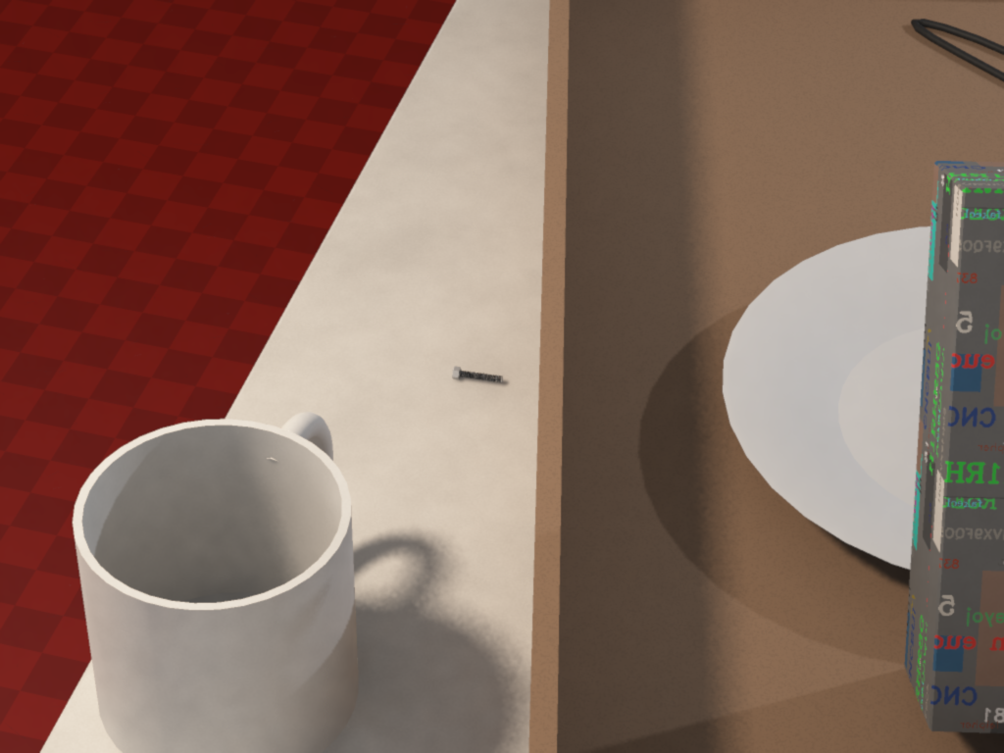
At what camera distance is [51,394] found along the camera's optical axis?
6.759 ft

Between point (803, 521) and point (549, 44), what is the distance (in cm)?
24.5

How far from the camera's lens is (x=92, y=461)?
1.999m

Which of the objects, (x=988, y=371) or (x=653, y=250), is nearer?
(x=988, y=371)

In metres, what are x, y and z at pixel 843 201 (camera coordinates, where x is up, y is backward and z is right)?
(0.076, -1.098, 0.149)

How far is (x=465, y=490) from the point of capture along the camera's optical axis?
37.76 inches

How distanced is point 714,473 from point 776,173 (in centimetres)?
20.1

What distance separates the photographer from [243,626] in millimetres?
799

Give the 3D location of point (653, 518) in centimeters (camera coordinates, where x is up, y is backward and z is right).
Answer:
(-5.3, -94.4, 5.7)

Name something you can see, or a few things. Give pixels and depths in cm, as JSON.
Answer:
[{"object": "mug", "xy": [217, 547], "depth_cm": 89.6}]

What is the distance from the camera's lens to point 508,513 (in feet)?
3.116

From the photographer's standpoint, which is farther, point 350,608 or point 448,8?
point 448,8

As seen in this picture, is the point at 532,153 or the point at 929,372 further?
the point at 532,153

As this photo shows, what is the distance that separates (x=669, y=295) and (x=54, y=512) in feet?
3.308

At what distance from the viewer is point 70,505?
196.0 centimetres

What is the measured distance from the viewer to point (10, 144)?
233.0 centimetres

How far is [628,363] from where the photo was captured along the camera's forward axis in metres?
1.013

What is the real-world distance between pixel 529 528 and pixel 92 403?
3.811 ft
